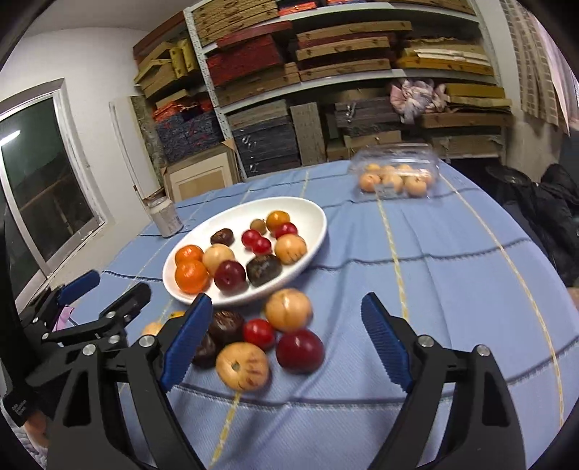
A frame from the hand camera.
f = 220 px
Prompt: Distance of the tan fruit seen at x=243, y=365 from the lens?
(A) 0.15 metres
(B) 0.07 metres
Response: (A)

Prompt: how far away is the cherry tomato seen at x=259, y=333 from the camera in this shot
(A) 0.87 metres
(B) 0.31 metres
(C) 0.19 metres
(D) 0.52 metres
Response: (C)

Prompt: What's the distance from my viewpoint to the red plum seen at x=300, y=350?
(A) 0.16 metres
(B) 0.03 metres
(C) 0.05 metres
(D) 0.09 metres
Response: (A)

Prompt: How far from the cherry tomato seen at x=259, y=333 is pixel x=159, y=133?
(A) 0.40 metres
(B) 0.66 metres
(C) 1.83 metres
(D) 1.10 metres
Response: (C)

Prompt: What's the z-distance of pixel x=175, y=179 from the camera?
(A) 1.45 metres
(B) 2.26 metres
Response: (A)

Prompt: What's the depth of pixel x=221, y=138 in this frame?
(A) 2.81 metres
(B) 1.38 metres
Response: (B)

